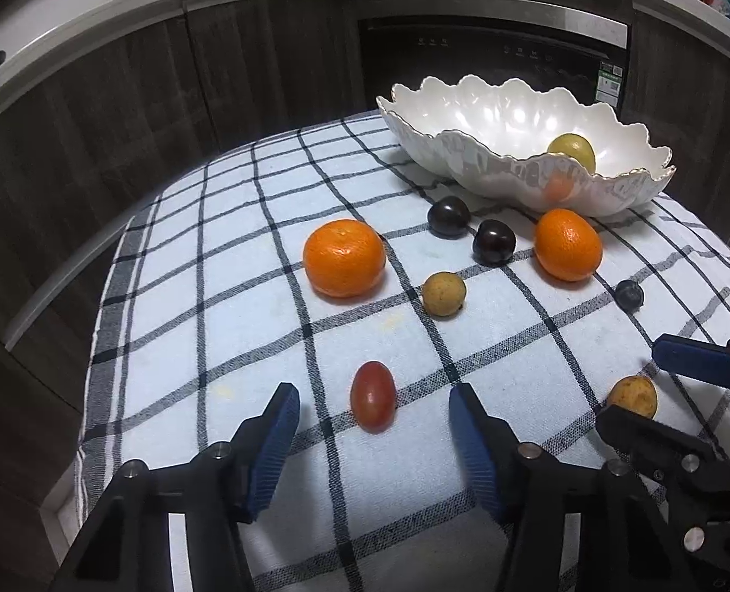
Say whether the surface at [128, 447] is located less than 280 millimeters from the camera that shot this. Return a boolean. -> True
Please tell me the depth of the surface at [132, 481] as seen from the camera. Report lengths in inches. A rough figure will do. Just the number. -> 2
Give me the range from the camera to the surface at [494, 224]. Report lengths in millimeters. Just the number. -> 179
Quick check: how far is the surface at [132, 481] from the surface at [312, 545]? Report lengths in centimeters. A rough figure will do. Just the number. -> 7
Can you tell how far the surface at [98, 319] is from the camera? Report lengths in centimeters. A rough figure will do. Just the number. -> 17
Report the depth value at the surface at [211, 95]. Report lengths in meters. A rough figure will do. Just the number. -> 0.47
